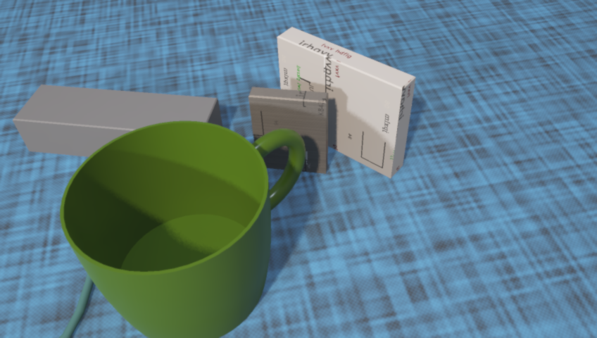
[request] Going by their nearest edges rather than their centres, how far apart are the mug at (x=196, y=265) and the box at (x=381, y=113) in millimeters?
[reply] 46 millimeters
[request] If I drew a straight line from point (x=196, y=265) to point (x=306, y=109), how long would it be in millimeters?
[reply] 136 millimeters
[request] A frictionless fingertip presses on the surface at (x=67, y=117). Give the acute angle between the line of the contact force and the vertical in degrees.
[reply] 0°
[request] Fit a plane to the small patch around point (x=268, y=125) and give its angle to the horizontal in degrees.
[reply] 90°
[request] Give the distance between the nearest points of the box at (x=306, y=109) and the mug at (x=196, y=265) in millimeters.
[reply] 20 millimeters
